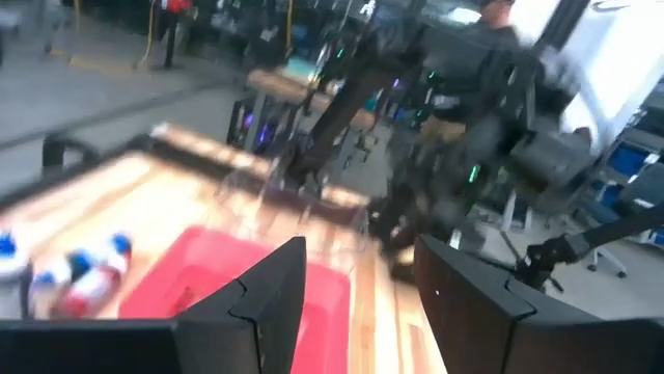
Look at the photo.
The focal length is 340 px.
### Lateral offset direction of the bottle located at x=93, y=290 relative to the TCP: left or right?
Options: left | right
left

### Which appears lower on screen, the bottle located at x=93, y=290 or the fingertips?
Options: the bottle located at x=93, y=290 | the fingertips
the bottle located at x=93, y=290

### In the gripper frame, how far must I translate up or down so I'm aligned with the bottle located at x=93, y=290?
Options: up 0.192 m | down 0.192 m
down 0.192 m

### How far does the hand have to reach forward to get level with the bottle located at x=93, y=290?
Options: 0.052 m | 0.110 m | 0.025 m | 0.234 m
0.234 m

